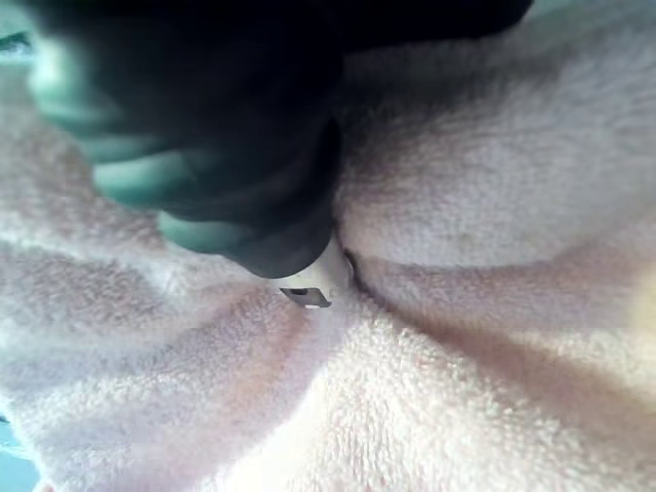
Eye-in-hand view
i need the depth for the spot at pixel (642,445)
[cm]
9.9 centimeters
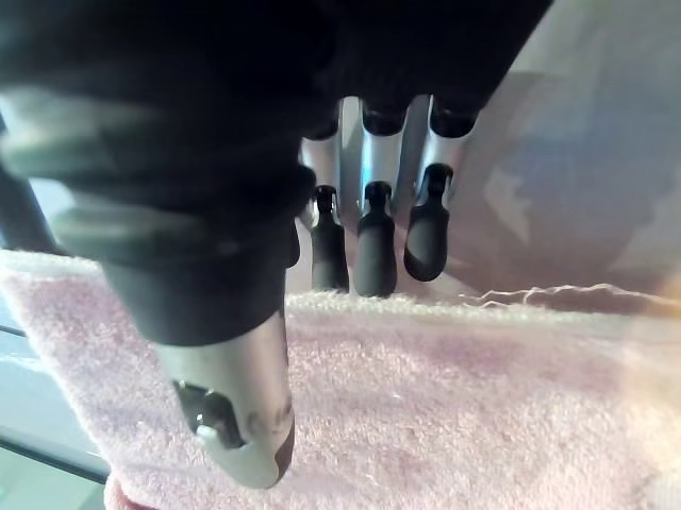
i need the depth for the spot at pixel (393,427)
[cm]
13.6 centimeters
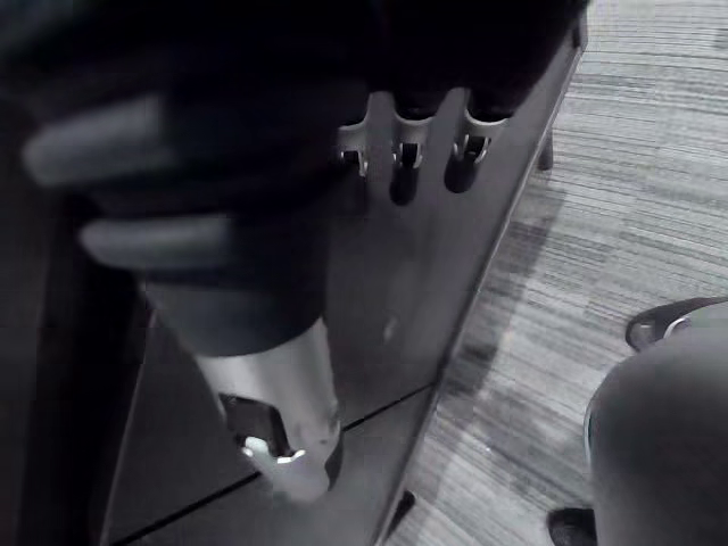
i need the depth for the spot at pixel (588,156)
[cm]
53.0 centimeters
